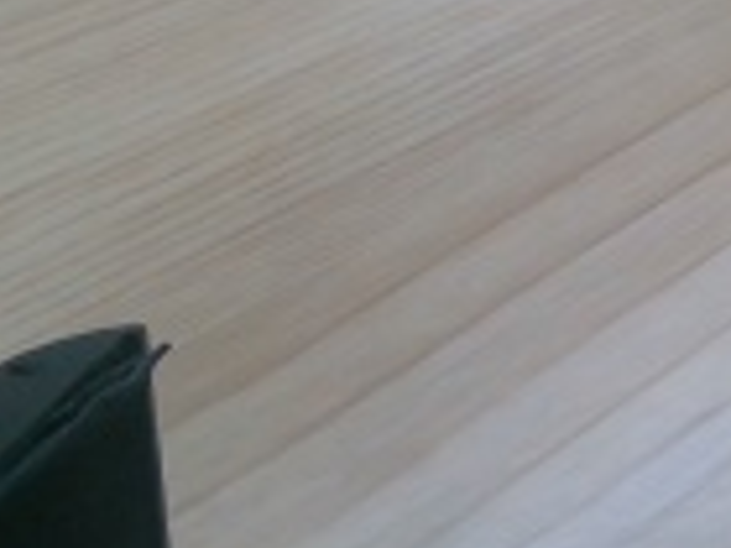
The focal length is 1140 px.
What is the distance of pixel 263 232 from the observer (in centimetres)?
15.7

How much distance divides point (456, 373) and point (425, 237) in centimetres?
2.1

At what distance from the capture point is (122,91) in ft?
0.57

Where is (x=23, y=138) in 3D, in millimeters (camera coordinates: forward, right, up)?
(171, -48, 19)

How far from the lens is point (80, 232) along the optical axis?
161 mm

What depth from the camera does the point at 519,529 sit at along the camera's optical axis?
0.13 m

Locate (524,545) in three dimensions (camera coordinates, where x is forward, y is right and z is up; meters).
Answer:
(0.129, 0.019, -0.031)

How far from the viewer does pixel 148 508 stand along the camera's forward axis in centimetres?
9.2

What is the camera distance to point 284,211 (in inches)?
6.24

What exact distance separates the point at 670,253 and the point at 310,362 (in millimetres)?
50

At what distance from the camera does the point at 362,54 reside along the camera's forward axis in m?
0.17

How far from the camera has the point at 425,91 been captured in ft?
0.55

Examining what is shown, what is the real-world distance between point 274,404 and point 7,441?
0.221ft

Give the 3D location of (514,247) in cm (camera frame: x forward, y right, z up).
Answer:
(15.1, 2.0, 0.3)

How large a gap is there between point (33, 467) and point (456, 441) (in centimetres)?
7.0

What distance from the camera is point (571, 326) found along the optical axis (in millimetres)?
144

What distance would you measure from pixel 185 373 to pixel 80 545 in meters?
0.07
